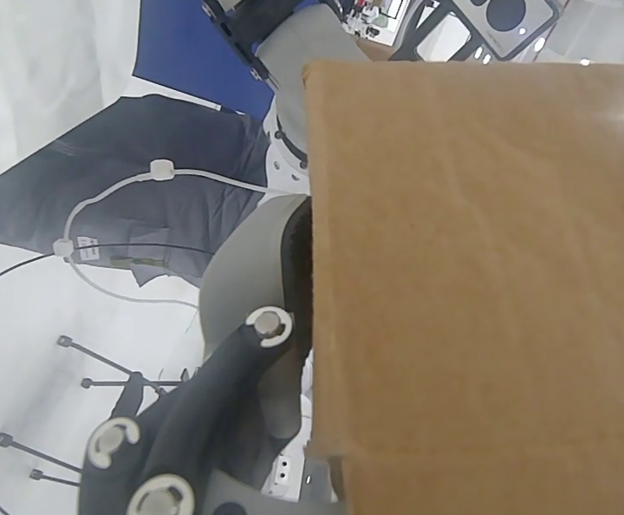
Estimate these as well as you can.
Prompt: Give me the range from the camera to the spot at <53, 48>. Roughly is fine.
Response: Approx. 31 cm.

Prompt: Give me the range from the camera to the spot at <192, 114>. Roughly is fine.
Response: Approx. 88 cm.

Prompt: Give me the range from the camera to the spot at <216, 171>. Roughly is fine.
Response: Approx. 85 cm.

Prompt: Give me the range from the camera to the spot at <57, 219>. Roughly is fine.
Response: Approx. 73 cm.

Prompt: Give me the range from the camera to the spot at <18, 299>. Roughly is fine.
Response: Approx. 165 cm.

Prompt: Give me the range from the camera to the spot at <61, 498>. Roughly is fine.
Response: Approx. 232 cm.

